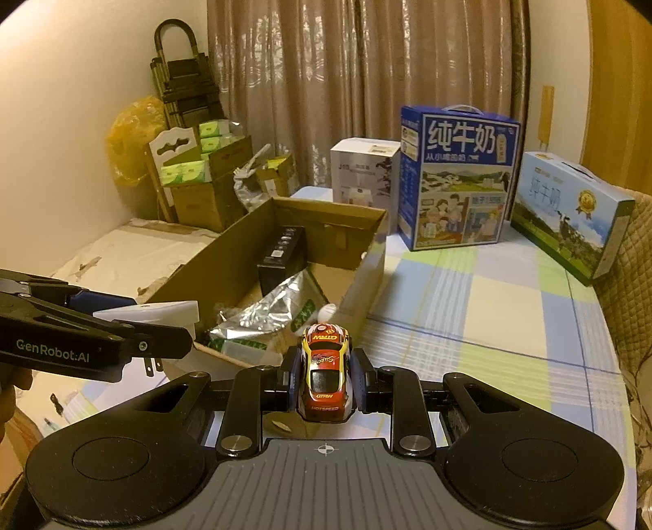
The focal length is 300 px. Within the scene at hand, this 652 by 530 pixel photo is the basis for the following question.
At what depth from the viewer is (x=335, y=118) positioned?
1564 millimetres

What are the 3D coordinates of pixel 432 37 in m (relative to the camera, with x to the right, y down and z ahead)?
(0.526, -1.206, 1.076)

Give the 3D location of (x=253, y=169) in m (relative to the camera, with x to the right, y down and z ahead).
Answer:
(-0.323, -0.496, 1.255)

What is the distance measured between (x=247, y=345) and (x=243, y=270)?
0.170m

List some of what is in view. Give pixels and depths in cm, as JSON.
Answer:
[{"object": "red-and-yellow toy car", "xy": [324, 380], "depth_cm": 12.0}, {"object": "table", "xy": [509, 310], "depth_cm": 45.1}]

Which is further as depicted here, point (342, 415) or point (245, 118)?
point (245, 118)

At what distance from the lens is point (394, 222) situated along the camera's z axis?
643mm

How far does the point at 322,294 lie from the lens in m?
0.457

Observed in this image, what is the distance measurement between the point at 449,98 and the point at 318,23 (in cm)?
80.9

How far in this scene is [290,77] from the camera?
58.11 inches

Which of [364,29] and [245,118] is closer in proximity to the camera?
[364,29]

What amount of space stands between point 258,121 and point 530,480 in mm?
2033

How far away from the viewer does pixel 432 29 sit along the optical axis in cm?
104.7

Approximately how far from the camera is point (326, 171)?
1.781 metres

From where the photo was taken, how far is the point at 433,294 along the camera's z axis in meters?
0.500

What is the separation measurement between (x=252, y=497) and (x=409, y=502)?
2.7 centimetres

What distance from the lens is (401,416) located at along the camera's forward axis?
67 mm

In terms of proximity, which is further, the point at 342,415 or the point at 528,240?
the point at 528,240
